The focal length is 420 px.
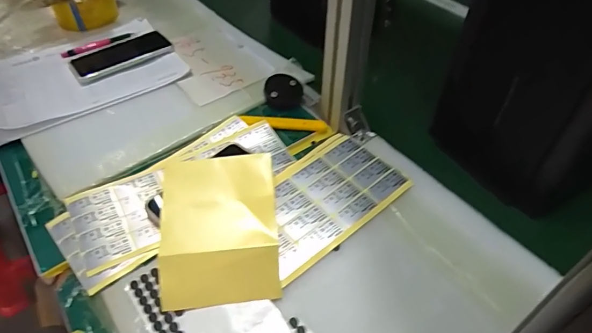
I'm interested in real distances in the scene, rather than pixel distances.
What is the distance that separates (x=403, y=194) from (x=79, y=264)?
382 millimetres

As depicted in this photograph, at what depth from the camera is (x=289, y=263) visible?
18.00 inches

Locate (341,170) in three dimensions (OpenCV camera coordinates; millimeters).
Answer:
(59, 5, 539)

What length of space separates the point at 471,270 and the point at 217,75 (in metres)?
0.474

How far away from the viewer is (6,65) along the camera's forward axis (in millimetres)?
702

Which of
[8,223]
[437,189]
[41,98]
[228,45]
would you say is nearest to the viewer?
[437,189]

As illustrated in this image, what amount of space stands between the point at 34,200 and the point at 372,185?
42.2cm

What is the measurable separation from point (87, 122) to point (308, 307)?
421 millimetres

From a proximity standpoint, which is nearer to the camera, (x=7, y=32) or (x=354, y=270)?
(x=354, y=270)

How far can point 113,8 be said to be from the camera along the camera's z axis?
0.802 metres

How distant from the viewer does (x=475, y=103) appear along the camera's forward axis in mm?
549

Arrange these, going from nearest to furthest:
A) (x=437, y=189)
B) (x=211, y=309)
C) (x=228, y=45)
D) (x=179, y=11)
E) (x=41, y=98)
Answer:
(x=211, y=309) → (x=437, y=189) → (x=41, y=98) → (x=228, y=45) → (x=179, y=11)

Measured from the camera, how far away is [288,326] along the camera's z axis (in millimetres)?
410

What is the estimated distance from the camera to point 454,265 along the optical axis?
0.450 metres

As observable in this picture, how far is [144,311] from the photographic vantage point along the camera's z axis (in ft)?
1.380

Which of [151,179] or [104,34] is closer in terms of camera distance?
[151,179]

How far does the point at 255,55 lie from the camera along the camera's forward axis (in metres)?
0.711

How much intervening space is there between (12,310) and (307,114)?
3.649ft

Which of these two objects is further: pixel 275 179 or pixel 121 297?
pixel 275 179

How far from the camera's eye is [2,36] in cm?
79.4

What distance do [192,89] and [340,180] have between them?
28.8 cm

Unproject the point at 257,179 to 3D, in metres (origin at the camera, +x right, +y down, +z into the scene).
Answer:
(-0.043, 0.014, 0.458)

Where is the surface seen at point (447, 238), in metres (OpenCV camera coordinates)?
(0.171, 0.081, 0.473)
